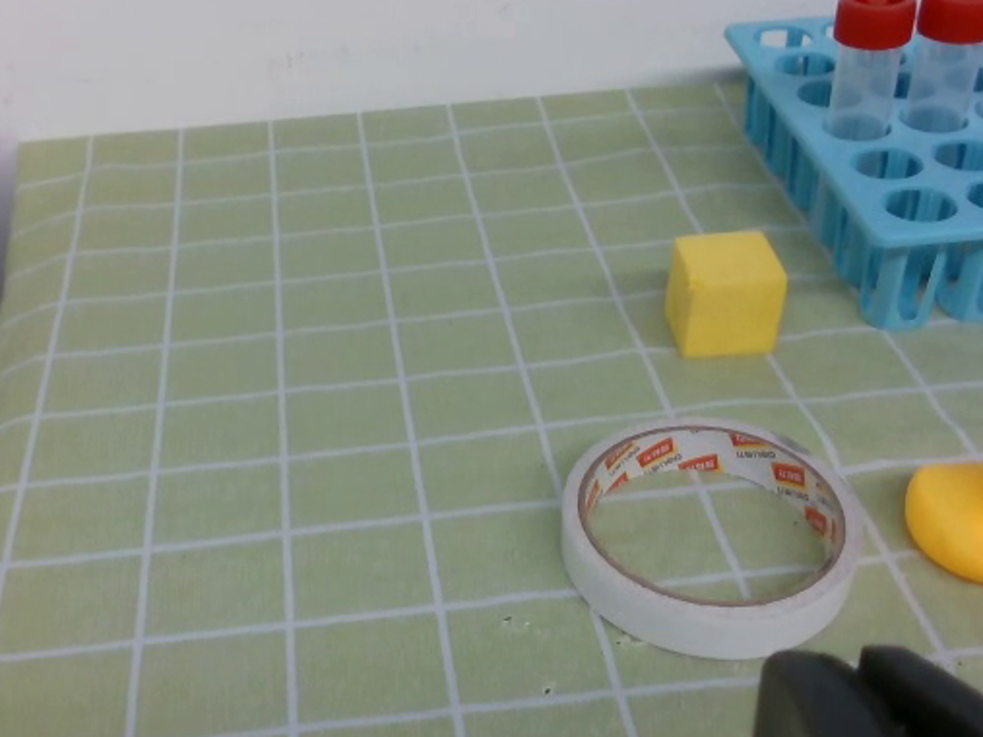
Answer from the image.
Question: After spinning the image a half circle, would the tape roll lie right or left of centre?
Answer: left

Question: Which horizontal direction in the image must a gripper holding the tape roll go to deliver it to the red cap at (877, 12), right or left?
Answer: right

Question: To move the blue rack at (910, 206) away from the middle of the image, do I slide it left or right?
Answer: right

